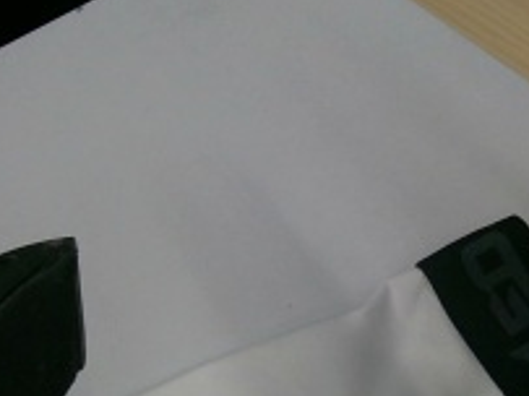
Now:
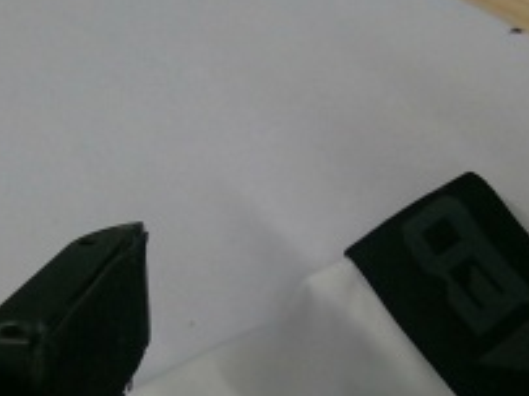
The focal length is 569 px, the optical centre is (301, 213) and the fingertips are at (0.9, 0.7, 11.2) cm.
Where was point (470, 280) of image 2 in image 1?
[508, 295]
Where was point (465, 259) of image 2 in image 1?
[506, 279]
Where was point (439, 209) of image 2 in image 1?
[490, 240]
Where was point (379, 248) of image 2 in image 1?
[442, 264]
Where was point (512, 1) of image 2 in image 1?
out of view
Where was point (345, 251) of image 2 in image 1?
[416, 263]
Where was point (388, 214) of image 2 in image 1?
[451, 240]
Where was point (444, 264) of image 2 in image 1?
[489, 281]
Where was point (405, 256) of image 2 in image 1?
[461, 272]
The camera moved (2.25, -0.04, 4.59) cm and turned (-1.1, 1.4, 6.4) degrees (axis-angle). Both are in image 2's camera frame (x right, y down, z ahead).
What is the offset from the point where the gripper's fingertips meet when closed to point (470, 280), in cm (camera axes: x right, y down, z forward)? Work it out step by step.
In image 1: (508, 295)
Lens distortion: small
With the camera's turn undone = (508, 295) rotated by (1.1, -1.4, -6.4) degrees = (499, 261)
Disparity in x = 499 - 470 = 29 px
Pixels from centre = 499 - 301 = 198 px
Depth = (focal length * move right - pixels from centre * move ahead) / disparity = (569 * 2.25 - 198 * 4.59) / 29 = (1280.25 - 908.82) / 29 = 371.43 / 29 = 12.8 cm
Right of the camera = (x - centre x) * depth / focal length = (470 - 301) * 12.8 / 569 = 3.8 cm
Down from the camera = (y - centre y) * depth / focal length = (280 - 213) * 12.8 / 569 = 1.5 cm
From the fingertips = (right, down, depth) - fingertips = (3.8, 1.5, 12.8) - (0.9, 0.7, 11.2) = (2.9, 0.8, 1.6) cm
Is that point where the fingertips would close? maybe
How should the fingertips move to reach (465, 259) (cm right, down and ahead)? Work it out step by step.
In image 1: (506, 279)
Lens distortion: small
With the camera's turn undone = (506, 279) rotated by (1.1, -1.4, -6.4) degrees = (496, 245)
Disparity in x = 496 - 465 = 31 px
Pixels from centre = 496 - 301 = 195 px
Depth = (focal length * move right - pixels from centre * move ahead) / disparity = (569 * 2.25 - 195 * 4.59) / 31 = (1280.25 - 895.05) / 31 = 385.2 / 31 = 12.4 cm
Right of the camera = (x - centre x) * depth / focal length = (465 - 301) * 12.4 / 569 = 3.6 cm
Down from the camera = (y - centre y) * depth / focal length = (259 - 213) * 12.4 / 569 = 1.0 cm
From the fingertips = (right, down, depth) - fingertips = (3.6, 1.0, 12.4) - (0.9, 0.7, 11.2) = (2.7, 0.3, 1.2) cm
Is that point where the fingertips would close? maybe
